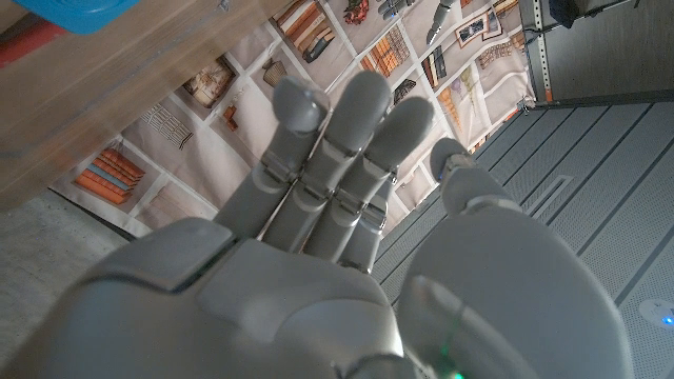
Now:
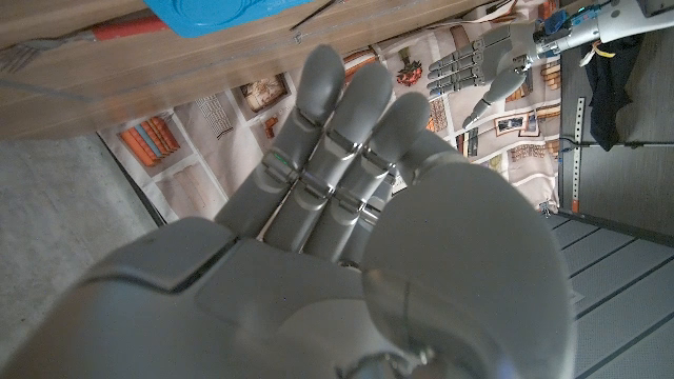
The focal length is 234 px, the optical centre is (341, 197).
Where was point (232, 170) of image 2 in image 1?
[207, 176]
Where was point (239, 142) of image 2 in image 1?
[204, 145]
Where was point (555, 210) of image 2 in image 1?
[532, 104]
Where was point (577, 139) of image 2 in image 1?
[538, 26]
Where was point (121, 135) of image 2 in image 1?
[77, 181]
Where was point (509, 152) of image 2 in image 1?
[476, 60]
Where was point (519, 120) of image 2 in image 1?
[479, 23]
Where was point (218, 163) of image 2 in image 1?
[190, 174]
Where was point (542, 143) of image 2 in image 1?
[507, 40]
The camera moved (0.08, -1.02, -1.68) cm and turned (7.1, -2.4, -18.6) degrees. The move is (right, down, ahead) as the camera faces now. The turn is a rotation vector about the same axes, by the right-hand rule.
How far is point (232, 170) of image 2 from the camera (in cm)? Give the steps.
Same point in image 1: (207, 176)
Lens distortion: small
With the camera's turn undone = (207, 176) rotated by (-7.1, 2.4, 18.6) degrees = (230, 166)
Parallax in y = 166 - 170 = -4 px, too small to triangulate
Estimated depth ≈ 80.0 cm
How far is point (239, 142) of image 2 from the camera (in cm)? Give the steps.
Same point in image 1: (204, 145)
Lens distortion: small
With the camera's turn undone = (204, 145) rotated by (-7.1, 2.4, 18.6) degrees = (238, 138)
Parallax in y = 138 - 142 = -4 px, too small to triangulate
Estimated depth ≈ 78.3 cm
